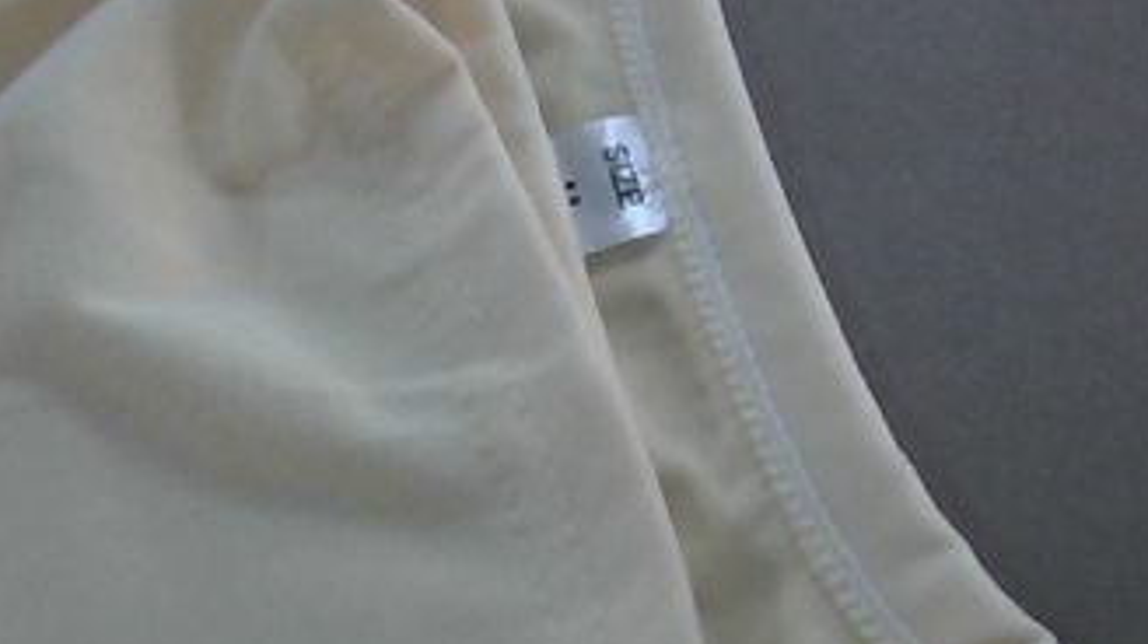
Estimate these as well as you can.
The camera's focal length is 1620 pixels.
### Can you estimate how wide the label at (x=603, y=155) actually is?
1.2 cm

